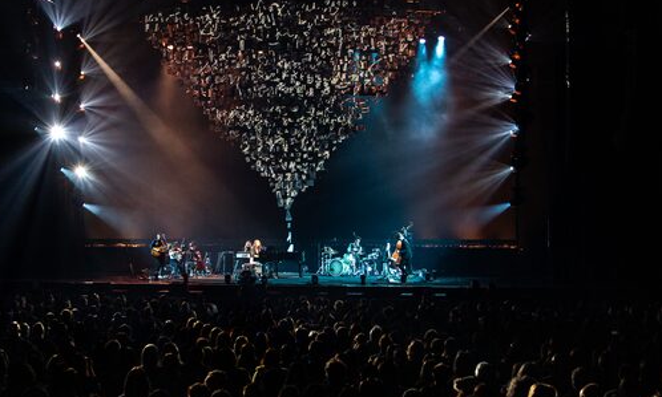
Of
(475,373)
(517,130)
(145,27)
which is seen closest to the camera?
(475,373)

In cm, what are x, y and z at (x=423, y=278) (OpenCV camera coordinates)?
(277, 239, 2413)

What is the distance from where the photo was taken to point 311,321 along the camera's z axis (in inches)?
479

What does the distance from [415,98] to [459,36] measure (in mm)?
2672

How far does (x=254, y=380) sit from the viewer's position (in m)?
6.27

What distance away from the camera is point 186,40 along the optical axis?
26.0 meters

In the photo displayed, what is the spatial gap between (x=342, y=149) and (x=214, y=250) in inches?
229

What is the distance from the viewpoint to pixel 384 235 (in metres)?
28.6

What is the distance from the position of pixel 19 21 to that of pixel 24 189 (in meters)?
4.92

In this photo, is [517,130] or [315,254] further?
[315,254]

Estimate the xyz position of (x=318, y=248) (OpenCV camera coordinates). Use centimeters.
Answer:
(-44, 176, 2794)

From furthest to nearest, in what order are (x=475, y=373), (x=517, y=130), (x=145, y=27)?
(x=145, y=27) > (x=517, y=130) > (x=475, y=373)

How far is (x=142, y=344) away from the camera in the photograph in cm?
916

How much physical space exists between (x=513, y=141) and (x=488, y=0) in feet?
14.7

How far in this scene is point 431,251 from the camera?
88.0 feet

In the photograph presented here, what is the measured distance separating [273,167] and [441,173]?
585cm

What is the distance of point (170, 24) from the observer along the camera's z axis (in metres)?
26.0

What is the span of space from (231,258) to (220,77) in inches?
250

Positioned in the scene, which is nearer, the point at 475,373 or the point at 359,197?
the point at 475,373

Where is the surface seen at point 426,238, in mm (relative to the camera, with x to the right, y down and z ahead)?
(3287, 1383, 27917)

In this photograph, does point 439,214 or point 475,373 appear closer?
point 475,373

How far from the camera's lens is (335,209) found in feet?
95.6

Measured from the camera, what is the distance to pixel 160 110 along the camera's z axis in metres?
29.2
